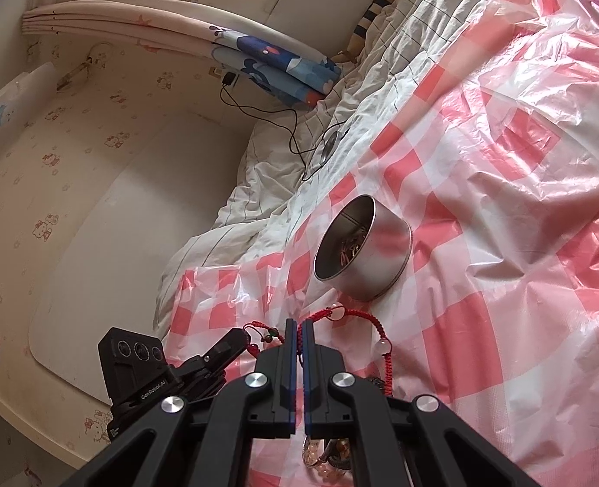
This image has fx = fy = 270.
Estimate depth: the spot at (x=373, y=296). Reply in plain English.
That's 24.4 centimeters.
Range to the spot at (x=276, y=391)? Reply in plain English.
That's 7.7 centimeters.
Which is the more faraway one, the spot at (x=79, y=254) or the spot at (x=519, y=286)? Reply in plain English.
That's the spot at (x=79, y=254).
Is the spot at (x=129, y=197) out past 40 centimeters from the camera? (yes/no)
Yes
